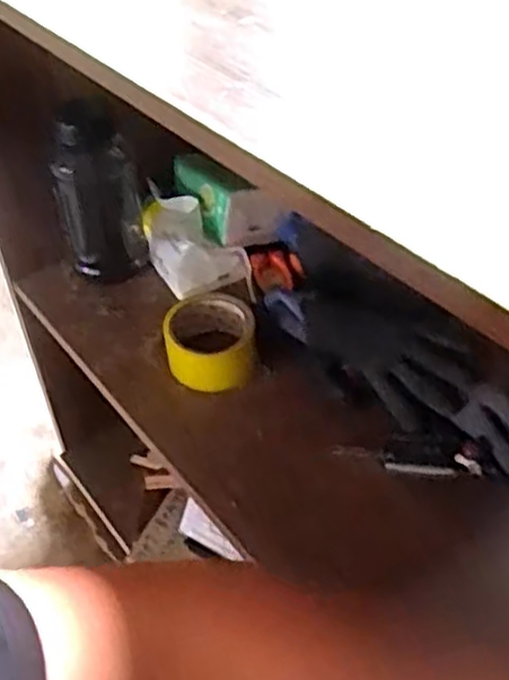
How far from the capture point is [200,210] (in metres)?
0.909

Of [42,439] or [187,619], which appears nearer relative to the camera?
[187,619]

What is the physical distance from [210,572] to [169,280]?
21.04 inches

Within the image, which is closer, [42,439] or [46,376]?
[46,376]

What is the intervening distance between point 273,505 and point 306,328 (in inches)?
7.11

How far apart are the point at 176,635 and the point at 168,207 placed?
64.0cm

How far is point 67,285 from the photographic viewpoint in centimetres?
92.7

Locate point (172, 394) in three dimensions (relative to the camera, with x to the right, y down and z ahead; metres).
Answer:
(-0.086, 0.056, 0.803)

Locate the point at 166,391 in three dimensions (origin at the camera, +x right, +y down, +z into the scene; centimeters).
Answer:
(-9.2, 5.2, 80.4)

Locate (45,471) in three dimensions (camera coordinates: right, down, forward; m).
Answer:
(-0.353, 0.220, 1.300)

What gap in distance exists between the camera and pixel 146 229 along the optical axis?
92.7 centimetres

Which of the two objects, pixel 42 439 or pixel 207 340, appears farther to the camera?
pixel 42 439

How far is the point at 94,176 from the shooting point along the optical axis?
0.837 m

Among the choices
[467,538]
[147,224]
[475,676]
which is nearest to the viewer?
[475,676]

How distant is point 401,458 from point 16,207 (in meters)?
0.532

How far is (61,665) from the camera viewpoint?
301 mm

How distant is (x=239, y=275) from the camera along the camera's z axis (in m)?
0.911

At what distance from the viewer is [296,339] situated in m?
0.814

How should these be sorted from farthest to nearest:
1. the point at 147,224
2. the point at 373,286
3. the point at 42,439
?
the point at 42,439 > the point at 147,224 > the point at 373,286

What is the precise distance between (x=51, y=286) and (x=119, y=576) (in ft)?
2.029

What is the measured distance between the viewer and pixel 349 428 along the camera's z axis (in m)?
0.769

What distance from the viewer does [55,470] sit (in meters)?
1.299

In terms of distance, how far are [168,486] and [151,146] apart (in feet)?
1.667
